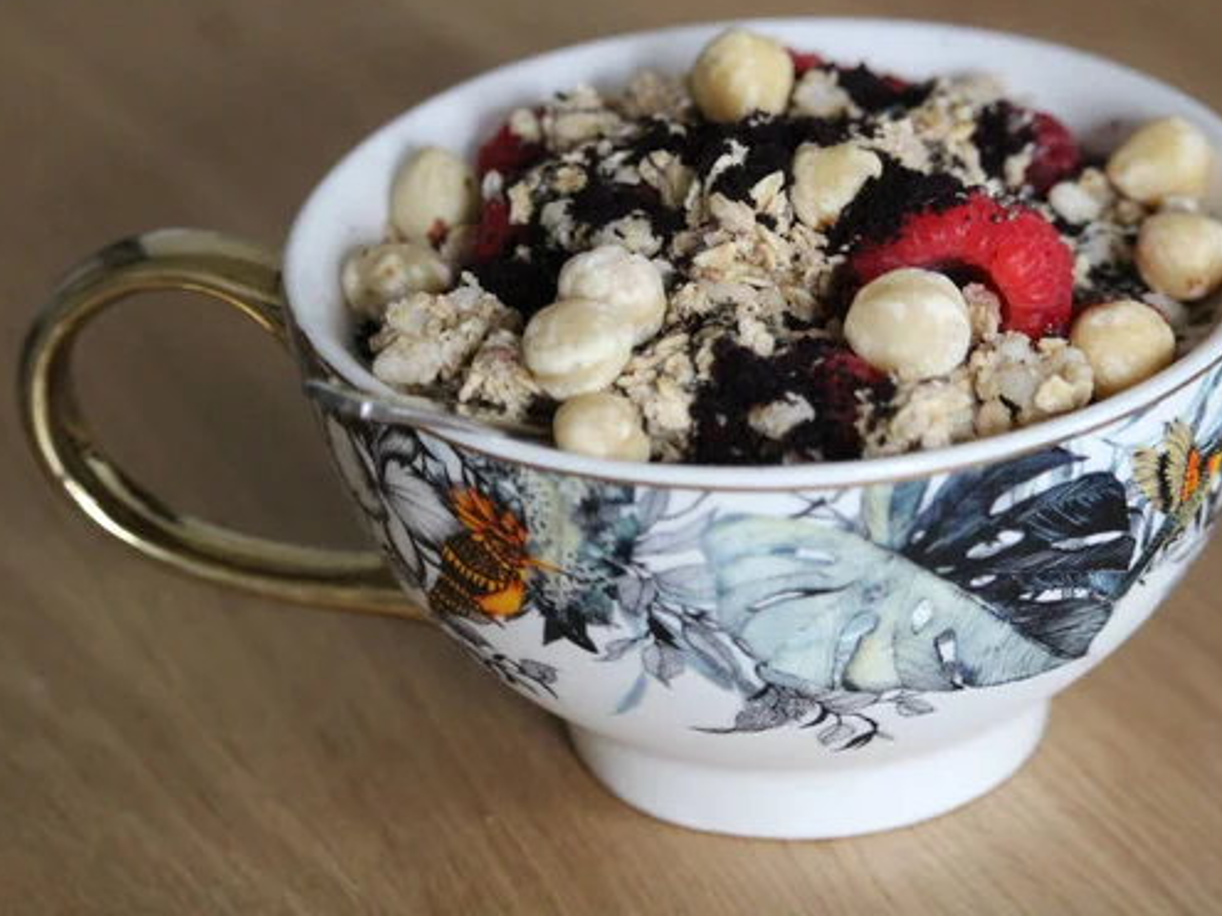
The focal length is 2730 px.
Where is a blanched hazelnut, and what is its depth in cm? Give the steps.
Position in the image: (909, 324)
Opposite edges: (847, 314), (968, 332)
Size in pixels = sqrt((968 - 847)^2 + (332 - 314)^2) = 122 px
Actual size: about 1.4 cm
Depth = focal length * actual size / size in pixels = 2730 * 1.4 / 122 = 31.3 cm
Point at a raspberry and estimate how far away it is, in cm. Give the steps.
Position in the image: (986, 253)
Opposite edges: (862, 245), (1070, 282)
Size in pixels = sqrt((1070 - 862)^2 + (282 - 245)^2) = 211 px
Actual size: about 2.5 cm
Depth = focal length * actual size / size in pixels = 2730 * 2.5 / 211 = 32.3 cm
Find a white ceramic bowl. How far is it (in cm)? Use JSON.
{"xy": [808, 564], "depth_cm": 29.8}
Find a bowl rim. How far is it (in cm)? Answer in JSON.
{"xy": [912, 460], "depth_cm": 29.3}
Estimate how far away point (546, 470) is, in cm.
29.7
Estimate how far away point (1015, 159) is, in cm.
35.9
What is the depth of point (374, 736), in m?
0.368
